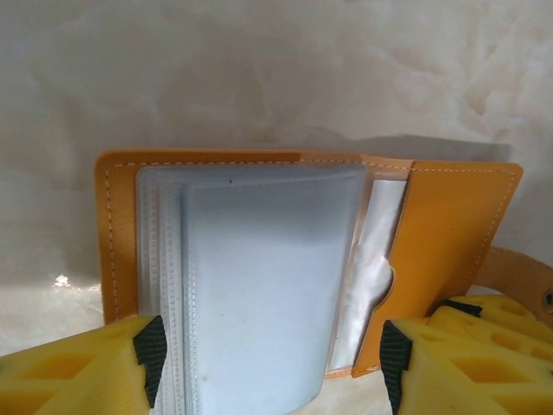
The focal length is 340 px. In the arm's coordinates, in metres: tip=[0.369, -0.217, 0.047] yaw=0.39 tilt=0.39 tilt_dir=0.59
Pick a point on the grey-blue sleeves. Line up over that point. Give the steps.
Grey-blue sleeves: pixel (258, 277)
Spot straight below the gripper: (254, 301)
Error right in the image ≈ 0.001 m
Error up in the image ≈ 0.008 m
Image right, in the arm's axes = (cos(yaw), sin(yaw)) = (cos(0.39), sin(0.39)) = (0.925, 0.380)
Image up, in the arm's axes = (-sin(yaw), cos(yaw)) = (-0.380, 0.925)
Move = error right · image right + error up · image up = 0.001 · (0.925, 0.380) + 0.008 · (-0.380, 0.925) = (-0.002, 0.008) m
Target = tip + move = (0.369, -0.217) + (-0.002, 0.008) = (0.367, -0.209) m
Distance to move = √((-0.002)² + 0.008²) = 0.008 m
Lined up already (within 0.02 m)? 0.008 < 0.02, so yes
